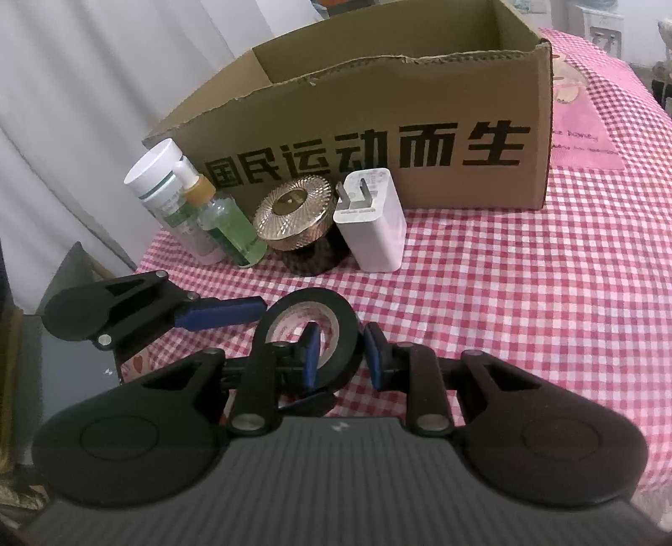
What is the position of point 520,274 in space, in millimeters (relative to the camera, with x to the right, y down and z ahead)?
(99, 9, 155)

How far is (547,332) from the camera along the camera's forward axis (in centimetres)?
13.1

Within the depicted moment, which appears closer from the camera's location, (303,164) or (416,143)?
(416,143)

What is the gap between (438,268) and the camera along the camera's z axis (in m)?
0.18

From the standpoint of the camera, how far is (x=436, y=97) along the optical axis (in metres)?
0.13

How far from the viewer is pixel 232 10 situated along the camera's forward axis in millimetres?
1056

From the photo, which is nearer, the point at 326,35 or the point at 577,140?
the point at 577,140

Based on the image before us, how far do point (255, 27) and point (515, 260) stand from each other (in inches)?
60.44

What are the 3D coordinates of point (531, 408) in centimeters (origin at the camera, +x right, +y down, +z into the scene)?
(4.1, 3.3, 5.4)

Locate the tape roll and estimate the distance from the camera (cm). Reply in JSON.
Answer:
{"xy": [348, 334], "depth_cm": 14.5}

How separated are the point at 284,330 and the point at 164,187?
136 mm

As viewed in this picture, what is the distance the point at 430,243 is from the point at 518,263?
56mm

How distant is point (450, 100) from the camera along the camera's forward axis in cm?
13.3

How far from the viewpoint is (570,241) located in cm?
15.3

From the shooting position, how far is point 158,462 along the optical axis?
0.128 ft

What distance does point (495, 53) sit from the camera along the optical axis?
103 mm

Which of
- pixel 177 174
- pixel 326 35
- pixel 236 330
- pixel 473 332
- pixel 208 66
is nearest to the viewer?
pixel 473 332

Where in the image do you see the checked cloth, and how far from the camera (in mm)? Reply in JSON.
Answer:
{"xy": [504, 294], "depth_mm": 153}

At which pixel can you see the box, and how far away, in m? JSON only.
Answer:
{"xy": [378, 139], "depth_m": 0.169}

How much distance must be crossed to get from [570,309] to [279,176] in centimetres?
20.7
